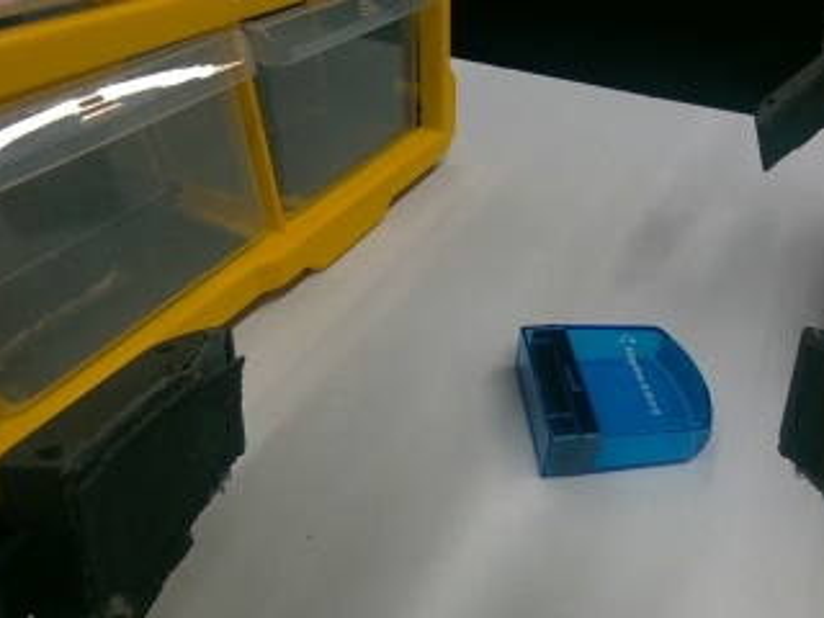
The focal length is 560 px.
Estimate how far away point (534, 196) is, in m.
0.308
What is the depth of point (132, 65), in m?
0.155
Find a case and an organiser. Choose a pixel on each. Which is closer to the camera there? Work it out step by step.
Case: at (611, 395), depth ≈ 18.1 cm
Organiser: at (341, 204), depth ≈ 25.5 cm
Depths: 18.1 < 25.5
Closer to the camera: case
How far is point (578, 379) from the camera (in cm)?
18.6
